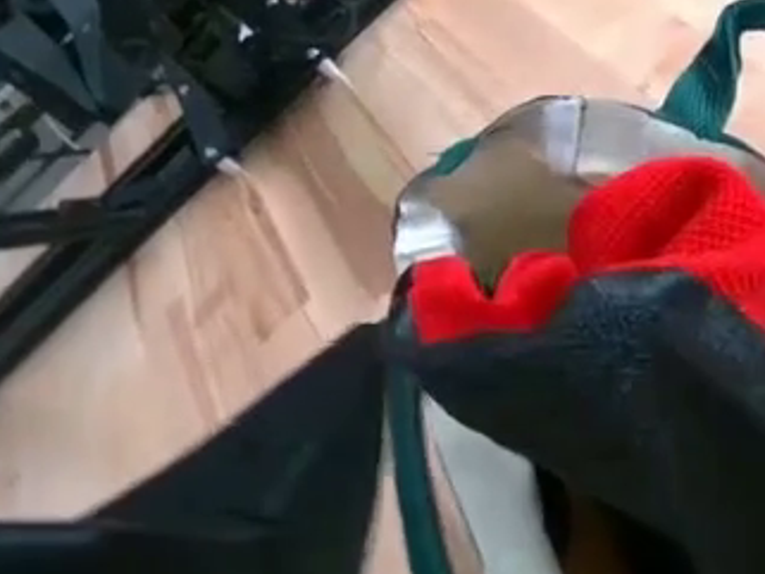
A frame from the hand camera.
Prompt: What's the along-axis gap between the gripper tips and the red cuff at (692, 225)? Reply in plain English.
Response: Looking down the gripper's axis, the fingertips are behind the red cuff at (692, 225) by 5.1 cm.

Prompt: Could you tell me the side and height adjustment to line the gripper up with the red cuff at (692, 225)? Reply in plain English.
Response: The alignment correction needed for the red cuff at (692, 225) in the gripper's own frame is 3.7 cm to the right and 0.0 cm up.

